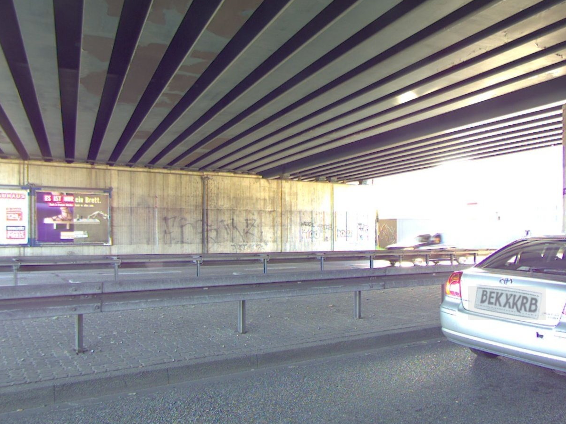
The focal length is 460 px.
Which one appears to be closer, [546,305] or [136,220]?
[546,305]

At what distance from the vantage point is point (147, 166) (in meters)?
25.9

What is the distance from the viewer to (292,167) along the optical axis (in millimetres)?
30207

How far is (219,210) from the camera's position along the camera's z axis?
91.8ft

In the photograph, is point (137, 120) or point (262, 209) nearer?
point (137, 120)

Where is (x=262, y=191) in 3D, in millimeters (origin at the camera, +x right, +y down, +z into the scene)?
(-1366, -1214, 29720)

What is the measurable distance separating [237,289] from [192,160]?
21765mm

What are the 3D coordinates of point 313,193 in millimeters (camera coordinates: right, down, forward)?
(2022, -1170, 31948)

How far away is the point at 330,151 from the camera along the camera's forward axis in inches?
1017

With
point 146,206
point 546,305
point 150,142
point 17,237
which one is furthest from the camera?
point 146,206

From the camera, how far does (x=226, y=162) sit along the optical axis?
27.3m

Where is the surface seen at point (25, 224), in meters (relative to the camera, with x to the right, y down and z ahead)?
(-12.63, 0.60, 22.06)

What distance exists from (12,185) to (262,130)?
42.6ft

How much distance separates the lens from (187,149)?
2416 cm

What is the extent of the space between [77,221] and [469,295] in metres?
22.4

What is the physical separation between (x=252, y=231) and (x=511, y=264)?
25.0 m

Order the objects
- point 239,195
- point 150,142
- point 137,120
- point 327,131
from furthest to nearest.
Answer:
point 239,195 > point 150,142 > point 327,131 > point 137,120

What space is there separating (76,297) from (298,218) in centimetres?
2699

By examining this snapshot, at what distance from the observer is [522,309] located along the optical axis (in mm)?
4373

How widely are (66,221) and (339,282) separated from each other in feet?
67.4

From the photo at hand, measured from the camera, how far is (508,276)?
453 cm

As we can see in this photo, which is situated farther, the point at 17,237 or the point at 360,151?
the point at 360,151

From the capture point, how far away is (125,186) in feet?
81.6
